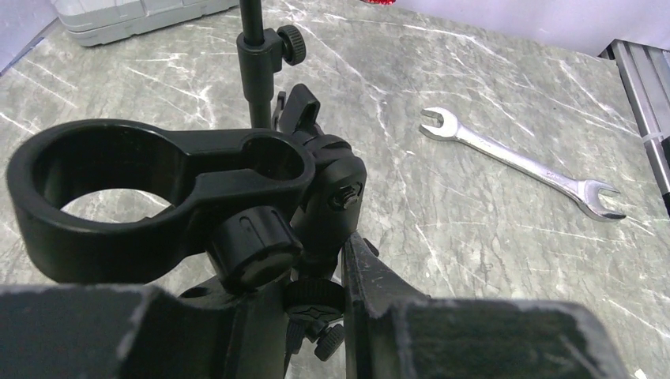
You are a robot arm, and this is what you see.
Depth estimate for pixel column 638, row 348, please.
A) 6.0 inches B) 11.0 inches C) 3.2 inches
B
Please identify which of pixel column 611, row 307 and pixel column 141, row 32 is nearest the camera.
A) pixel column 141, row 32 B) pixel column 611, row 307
B
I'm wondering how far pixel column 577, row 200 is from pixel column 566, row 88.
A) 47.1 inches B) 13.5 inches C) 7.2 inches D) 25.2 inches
C
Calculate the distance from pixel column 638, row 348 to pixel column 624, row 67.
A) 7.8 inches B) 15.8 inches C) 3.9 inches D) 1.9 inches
B
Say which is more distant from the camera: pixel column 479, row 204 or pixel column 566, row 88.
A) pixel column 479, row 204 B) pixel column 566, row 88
B
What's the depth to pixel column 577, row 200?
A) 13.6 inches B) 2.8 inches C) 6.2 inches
A
